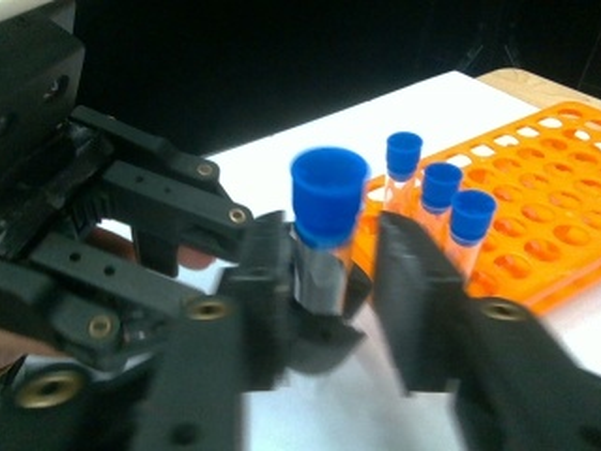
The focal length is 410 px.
Question: Distance from camera: which is greater, the point at 506,376 or the point at 162,213?
Answer: It would be the point at 162,213.

Question: The cap at pixel 327,198 — depth in centimeters? Roughly is fine.
Answer: That's 6 cm.

Question: So how far away from us is the point at 248,121 in this picture in centimeters? Roughly is fine.
Answer: It's 104 cm away.

Question: Looking at this photo, what's the depth of the point at 49,196 in centimeters? Roughly is fine.
Answer: 9 cm.

